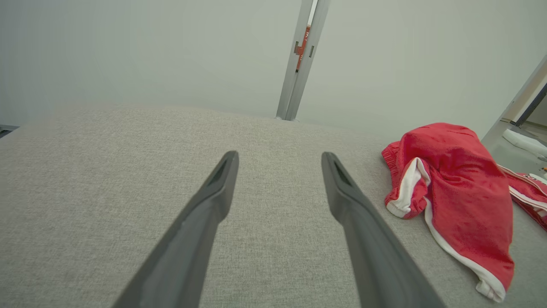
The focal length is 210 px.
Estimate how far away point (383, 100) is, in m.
0.80
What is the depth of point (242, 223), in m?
0.22
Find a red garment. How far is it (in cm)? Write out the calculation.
Position in the image: (449, 181)
Edge pixels: (433, 236), (497, 165)
Apparent size = √((497 − 433)² + (236 − 165)²) = 96 px
True size ≈ 11.3 cm
Depth = focal length × true size ÷ apparent size = 210 × 11.3 ÷ 96 = 24.7 cm
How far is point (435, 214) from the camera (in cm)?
25.3
